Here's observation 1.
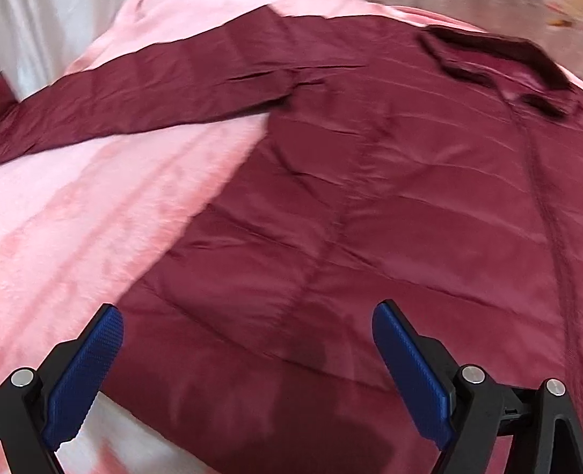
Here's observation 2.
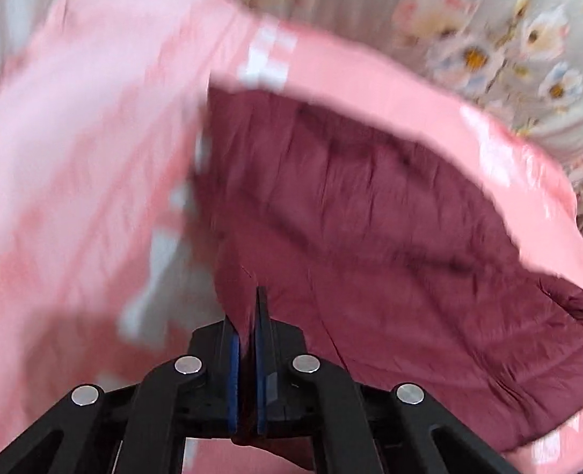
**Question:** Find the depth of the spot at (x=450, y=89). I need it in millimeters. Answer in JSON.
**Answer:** {"estimate_mm": 782}

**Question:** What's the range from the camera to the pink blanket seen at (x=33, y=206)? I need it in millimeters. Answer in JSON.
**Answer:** {"estimate_mm": 272}

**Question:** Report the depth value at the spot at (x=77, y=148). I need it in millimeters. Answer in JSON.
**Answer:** {"estimate_mm": 328}

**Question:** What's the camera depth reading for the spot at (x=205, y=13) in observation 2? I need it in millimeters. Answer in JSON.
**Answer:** {"estimate_mm": 505}

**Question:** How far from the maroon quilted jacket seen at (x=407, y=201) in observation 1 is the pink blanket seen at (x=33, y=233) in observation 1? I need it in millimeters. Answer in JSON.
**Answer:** {"estimate_mm": 268}

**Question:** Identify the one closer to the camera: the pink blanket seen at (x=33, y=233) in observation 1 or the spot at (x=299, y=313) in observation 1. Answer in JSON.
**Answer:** {"estimate": "spot at (x=299, y=313) in observation 1"}

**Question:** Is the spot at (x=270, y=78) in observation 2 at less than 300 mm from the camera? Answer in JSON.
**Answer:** {"estimate": false}

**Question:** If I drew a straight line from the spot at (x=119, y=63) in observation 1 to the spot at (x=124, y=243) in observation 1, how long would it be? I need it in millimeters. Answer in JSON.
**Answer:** {"estimate_mm": 285}

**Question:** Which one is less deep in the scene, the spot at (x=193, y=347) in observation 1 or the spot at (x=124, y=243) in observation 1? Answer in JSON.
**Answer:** {"estimate": "spot at (x=193, y=347) in observation 1"}

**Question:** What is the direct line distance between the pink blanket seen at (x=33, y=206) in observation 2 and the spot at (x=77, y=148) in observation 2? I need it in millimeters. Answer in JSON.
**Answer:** {"estimate_mm": 96}

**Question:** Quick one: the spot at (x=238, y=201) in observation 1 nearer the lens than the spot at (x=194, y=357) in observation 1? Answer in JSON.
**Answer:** {"estimate": false}

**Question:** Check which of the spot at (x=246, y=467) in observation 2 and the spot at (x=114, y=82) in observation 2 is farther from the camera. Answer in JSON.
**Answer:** {"estimate": "spot at (x=114, y=82) in observation 2"}

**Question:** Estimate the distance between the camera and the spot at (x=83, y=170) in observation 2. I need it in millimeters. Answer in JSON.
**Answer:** {"estimate_mm": 317}

